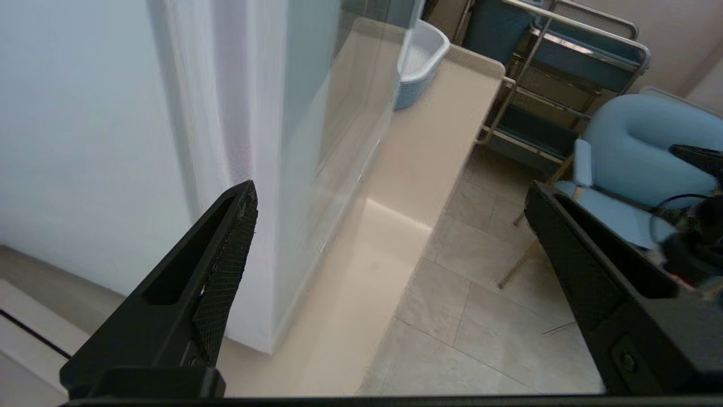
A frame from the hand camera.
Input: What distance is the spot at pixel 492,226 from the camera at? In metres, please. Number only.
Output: 1.860
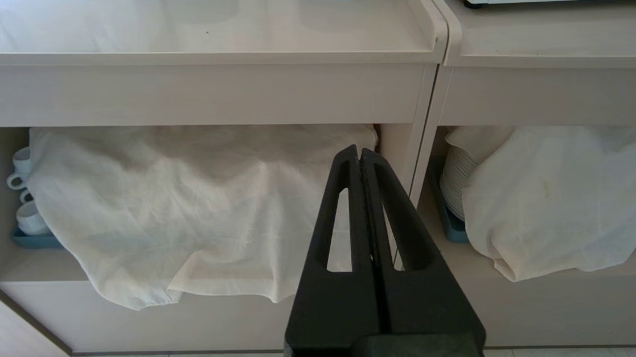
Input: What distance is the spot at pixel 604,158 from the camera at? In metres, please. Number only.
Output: 0.659
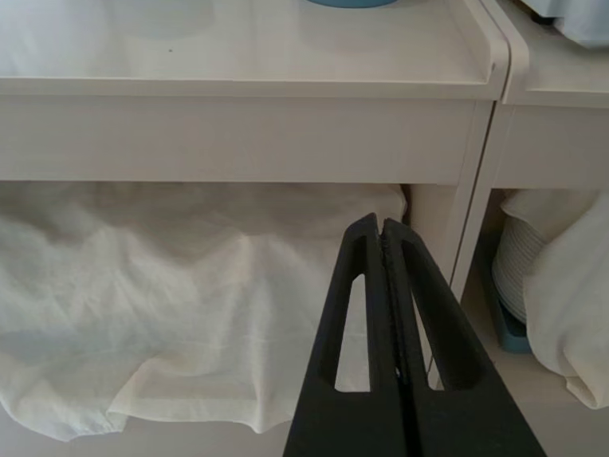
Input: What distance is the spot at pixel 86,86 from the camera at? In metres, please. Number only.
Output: 0.441
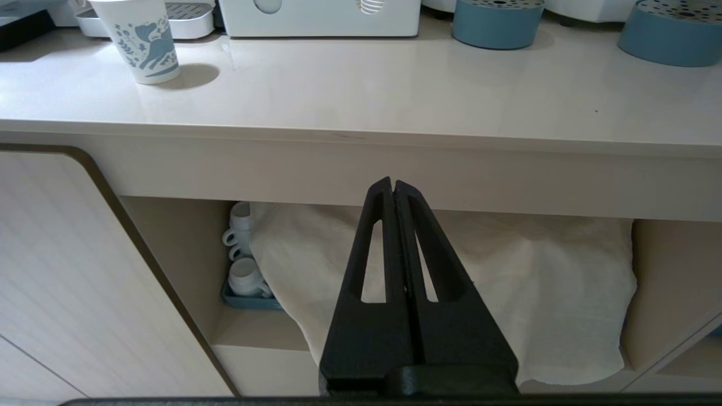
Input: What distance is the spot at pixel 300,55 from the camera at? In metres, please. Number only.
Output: 0.495
